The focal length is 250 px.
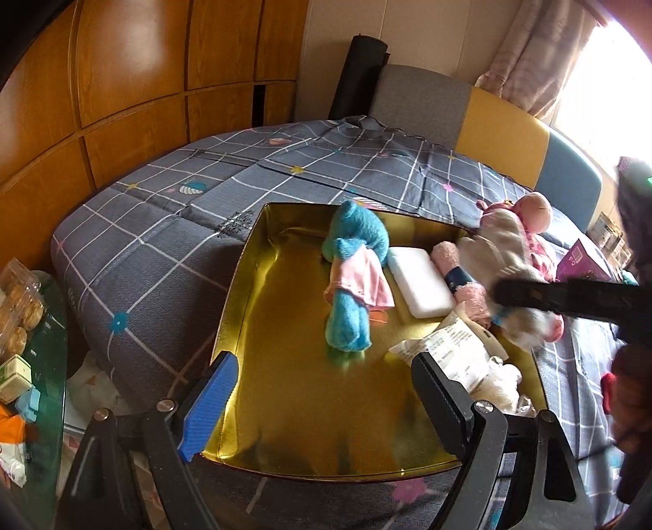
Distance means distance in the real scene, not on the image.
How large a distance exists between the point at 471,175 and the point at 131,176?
92.2cm

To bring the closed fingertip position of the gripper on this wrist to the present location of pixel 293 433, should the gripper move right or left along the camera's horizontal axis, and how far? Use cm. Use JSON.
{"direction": "left", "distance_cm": 2.3}

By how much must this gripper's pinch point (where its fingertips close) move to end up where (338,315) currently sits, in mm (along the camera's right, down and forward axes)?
(12, -9, 69)

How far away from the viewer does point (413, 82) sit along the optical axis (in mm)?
714

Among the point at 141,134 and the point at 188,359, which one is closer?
the point at 188,359

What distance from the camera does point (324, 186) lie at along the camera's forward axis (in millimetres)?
431

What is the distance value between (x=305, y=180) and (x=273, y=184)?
0.202 ft

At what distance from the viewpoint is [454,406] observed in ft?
0.232

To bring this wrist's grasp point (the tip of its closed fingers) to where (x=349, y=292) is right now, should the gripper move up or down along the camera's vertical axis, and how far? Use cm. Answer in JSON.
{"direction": "up", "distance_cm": 2.7}

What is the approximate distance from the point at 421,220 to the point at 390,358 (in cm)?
18.7

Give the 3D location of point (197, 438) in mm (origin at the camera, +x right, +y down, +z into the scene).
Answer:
(-42, 52, 65)

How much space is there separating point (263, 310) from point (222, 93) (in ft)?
3.062

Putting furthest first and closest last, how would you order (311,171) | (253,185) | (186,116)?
(186,116)
(311,171)
(253,185)

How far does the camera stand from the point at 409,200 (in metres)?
0.436

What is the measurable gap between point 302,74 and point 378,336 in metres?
1.437

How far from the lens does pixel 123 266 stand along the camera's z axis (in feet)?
0.821

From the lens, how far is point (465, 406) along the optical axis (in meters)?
0.069

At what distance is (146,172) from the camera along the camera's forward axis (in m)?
0.444

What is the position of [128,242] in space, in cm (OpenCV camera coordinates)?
(-28.4, -6.0, 28.0)

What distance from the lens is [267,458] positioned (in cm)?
15.0

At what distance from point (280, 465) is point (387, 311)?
0.179 m

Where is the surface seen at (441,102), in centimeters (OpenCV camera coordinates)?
(45.9, -71.2, 70.6)

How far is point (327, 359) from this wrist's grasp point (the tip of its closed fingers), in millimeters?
89

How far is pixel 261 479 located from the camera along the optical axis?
14.1 cm

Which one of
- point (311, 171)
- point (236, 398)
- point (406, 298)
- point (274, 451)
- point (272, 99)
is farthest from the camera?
point (272, 99)

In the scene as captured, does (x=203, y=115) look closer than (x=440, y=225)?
No

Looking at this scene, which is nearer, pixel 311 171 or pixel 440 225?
pixel 440 225
